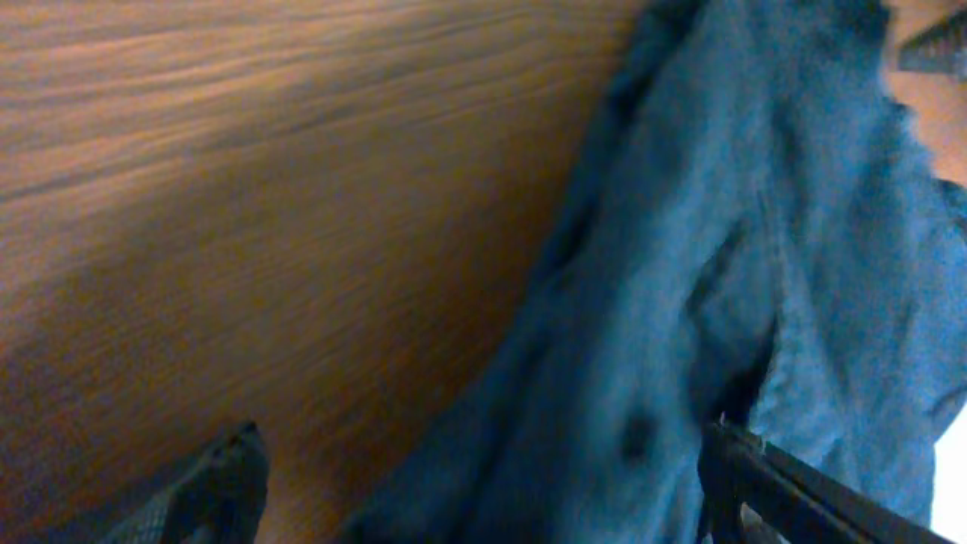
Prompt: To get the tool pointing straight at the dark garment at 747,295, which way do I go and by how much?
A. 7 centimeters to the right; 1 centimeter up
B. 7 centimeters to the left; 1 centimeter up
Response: A.

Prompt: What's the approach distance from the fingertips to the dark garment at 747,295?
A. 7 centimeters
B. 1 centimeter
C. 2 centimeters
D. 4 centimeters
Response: D.

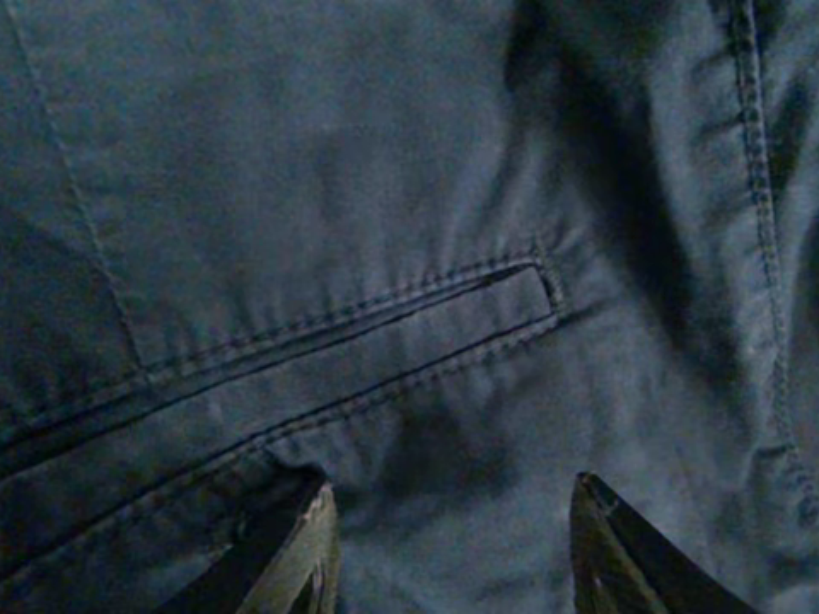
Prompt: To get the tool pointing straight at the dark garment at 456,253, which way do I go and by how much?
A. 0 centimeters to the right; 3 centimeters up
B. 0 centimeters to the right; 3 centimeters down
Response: A.

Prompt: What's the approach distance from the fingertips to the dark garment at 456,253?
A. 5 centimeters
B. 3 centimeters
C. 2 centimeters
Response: B.

